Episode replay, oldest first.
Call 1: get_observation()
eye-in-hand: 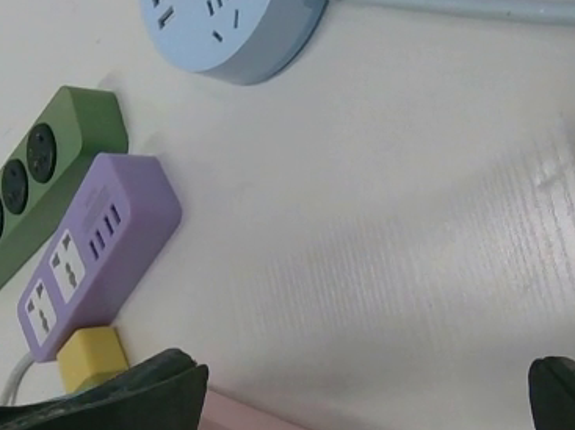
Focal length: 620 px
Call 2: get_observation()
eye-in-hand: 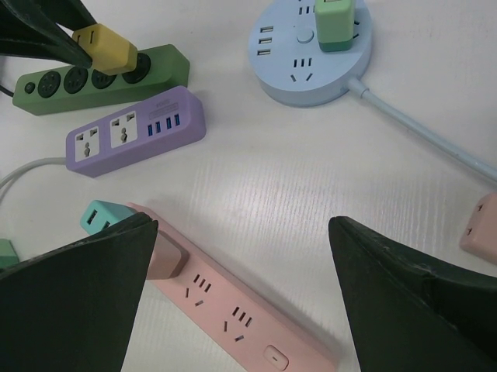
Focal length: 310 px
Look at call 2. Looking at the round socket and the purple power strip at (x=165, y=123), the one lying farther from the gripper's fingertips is the round socket.
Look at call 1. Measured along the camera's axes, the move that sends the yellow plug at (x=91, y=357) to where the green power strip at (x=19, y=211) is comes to 2.5 inches left, 3.6 inches up and 1.3 inches forward.
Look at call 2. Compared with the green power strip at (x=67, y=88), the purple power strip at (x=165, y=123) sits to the right in the photo.
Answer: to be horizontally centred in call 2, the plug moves right.
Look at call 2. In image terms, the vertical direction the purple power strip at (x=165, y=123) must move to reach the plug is up.
